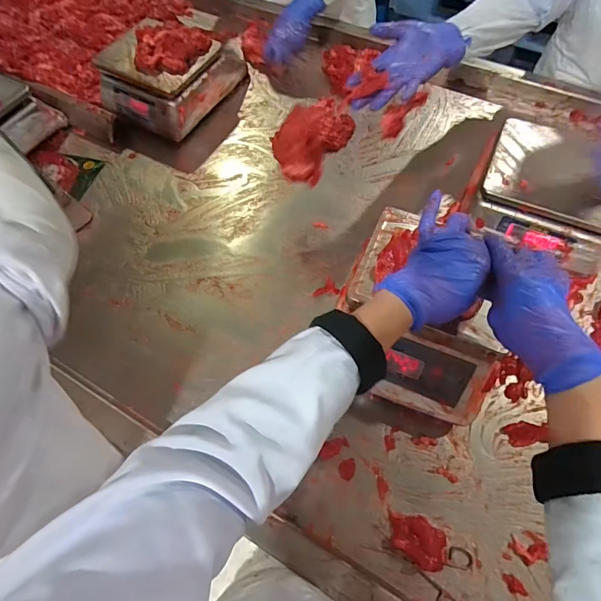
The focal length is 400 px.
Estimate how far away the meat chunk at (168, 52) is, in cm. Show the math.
Endpoints: (135, 45), (211, 45)
True size ≈ 15.7 cm
Apparent size = 211 - 135 = 76 px
Depth = focal length · true size / apparent size = 400 · 15.7 / 76 = 82.6 cm
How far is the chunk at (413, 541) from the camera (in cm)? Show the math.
Endpoints: (388, 516), (446, 561)
True size ≈ 9.3 cm
Apparent size = √((446 - 388)² + (561 - 516)²) = 73 px
Depth = focal length · true size / apparent size = 400 · 9.3 / 73 = 51.0 cm
